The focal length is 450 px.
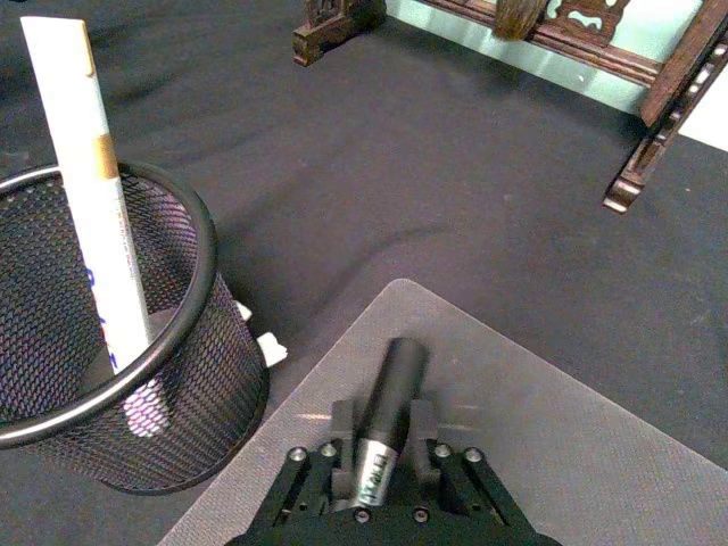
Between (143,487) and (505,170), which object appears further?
(505,170)

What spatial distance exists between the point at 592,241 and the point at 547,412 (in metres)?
0.108

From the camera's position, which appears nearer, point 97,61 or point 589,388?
point 589,388

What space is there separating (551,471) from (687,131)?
26.0 centimetres

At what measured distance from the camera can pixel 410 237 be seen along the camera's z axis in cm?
25.1

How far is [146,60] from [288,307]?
0.264 meters

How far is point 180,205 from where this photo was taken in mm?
137

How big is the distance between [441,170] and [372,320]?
11.8 cm

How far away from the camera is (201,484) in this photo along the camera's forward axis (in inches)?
6.95

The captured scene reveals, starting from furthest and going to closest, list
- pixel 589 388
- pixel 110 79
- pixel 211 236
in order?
pixel 110 79 > pixel 589 388 > pixel 211 236

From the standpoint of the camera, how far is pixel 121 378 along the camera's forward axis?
99 mm

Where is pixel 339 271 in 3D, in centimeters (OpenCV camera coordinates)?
(-1.1, -0.1, 23.7)

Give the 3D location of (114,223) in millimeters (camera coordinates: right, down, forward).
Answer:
(-75, -15, 135)

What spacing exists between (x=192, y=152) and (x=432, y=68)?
194mm

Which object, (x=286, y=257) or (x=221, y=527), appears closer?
(x=221, y=527)

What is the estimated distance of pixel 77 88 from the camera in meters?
0.119

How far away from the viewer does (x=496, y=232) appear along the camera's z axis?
9.94 inches

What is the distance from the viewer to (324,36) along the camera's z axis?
0.350 metres

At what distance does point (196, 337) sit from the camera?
0.121m

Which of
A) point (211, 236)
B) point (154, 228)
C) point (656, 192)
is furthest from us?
point (656, 192)

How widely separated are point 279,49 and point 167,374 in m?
0.325

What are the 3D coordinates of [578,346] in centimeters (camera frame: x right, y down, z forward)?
(10.3, 3.5, 21.1)

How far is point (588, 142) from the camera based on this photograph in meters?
0.299
